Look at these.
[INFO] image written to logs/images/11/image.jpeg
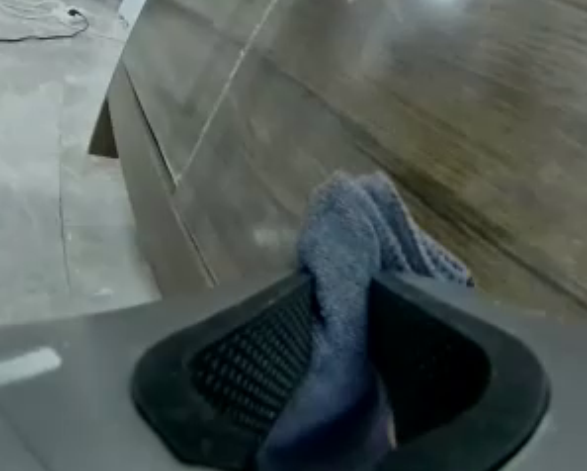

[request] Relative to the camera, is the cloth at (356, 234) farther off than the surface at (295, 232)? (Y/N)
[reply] N.
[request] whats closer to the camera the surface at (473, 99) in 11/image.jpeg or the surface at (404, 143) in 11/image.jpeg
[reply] The surface at (473, 99) in 11/image.jpeg.
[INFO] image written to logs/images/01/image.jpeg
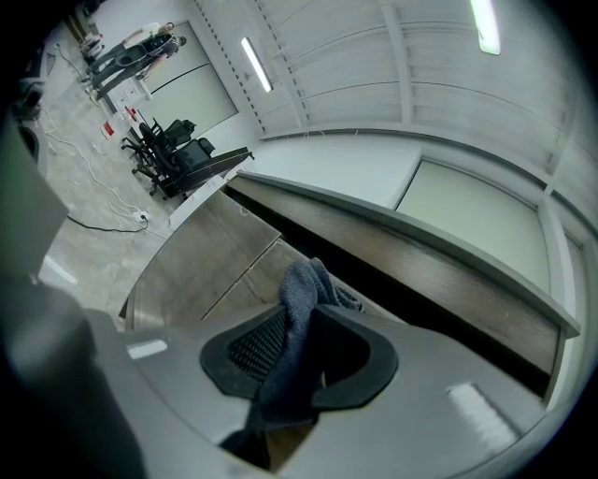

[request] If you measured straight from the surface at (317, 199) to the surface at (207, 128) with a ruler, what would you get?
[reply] 394.8 centimetres.
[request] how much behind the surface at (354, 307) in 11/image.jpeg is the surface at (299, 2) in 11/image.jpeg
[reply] 4.9 centimetres.
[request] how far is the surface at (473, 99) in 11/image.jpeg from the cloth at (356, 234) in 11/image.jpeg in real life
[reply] 7.3 centimetres.
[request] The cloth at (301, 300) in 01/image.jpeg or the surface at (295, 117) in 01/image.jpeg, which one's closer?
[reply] The cloth at (301, 300) in 01/image.jpeg.
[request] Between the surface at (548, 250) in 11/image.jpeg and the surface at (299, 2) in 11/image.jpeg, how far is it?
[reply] 20.4 centimetres.
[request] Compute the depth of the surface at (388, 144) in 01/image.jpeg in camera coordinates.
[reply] 127.7 centimetres.
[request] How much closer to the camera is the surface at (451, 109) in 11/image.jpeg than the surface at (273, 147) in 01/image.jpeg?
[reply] 239.5 centimetres.
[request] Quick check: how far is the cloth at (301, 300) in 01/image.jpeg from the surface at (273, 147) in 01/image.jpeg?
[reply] 308.5 centimetres.
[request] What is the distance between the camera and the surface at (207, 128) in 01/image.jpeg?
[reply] 237.4 centimetres.
